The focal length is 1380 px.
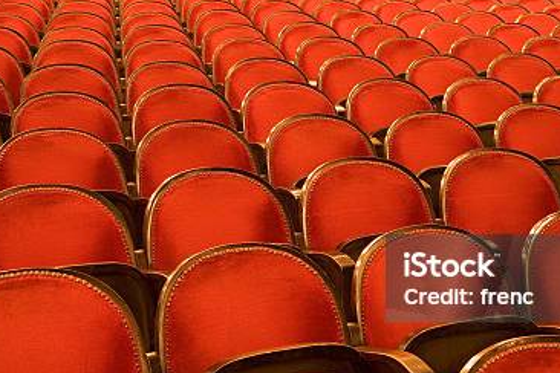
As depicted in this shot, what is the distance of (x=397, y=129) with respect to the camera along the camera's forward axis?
16.4ft

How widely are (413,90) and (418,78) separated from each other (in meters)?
0.90

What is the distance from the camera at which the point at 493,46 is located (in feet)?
25.2

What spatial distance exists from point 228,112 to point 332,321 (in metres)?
2.54

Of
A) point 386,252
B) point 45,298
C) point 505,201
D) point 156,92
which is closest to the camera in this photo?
point 45,298

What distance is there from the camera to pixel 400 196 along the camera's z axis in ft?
13.5

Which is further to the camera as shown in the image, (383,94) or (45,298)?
(383,94)

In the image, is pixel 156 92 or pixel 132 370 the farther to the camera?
pixel 156 92

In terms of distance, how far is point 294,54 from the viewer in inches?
311

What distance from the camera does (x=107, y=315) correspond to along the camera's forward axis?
281 centimetres

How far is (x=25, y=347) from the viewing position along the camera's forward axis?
275 cm

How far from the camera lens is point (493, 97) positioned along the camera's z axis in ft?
19.7

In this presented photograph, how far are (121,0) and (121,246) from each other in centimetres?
756

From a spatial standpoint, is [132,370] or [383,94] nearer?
[132,370]

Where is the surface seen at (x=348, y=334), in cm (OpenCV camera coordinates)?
(16, 34, 314)

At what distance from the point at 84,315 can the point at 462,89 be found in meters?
3.47

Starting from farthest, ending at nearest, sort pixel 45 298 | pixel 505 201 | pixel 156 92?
1. pixel 156 92
2. pixel 505 201
3. pixel 45 298

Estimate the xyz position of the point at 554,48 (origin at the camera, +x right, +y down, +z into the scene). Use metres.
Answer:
(1.55, -0.78, 7.73)

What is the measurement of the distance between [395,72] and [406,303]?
407 centimetres

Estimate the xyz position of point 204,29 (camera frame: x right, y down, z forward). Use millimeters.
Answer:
(-482, -999, 8766)

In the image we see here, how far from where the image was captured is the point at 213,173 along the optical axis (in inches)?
153

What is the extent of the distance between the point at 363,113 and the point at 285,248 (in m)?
2.75

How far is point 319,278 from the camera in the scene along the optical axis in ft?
10.1
